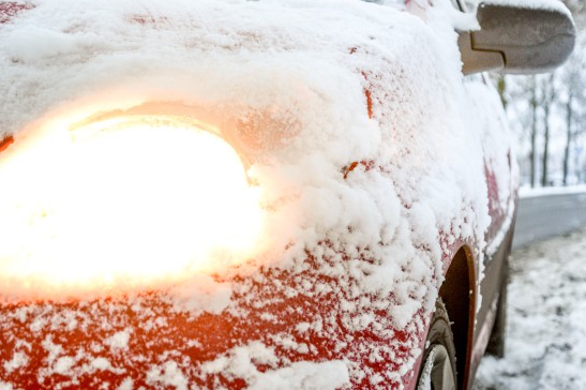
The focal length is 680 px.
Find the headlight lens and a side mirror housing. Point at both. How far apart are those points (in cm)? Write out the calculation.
Headlight lens: pixel (105, 208), depth ≈ 97.8 cm
Side mirror housing: pixel (519, 34), depth ≈ 120.7 cm
Difference in the image plane ≈ 71.4 cm
Depth difference = 120.7 - 97.8 = 22.9 cm
Straight-line distance = √(difference in the image plane² + depth difference²) = √(71.4² + 22.9²) = 75.0 cm
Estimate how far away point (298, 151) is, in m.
0.998
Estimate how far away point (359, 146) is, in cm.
101.1
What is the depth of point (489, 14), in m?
1.211
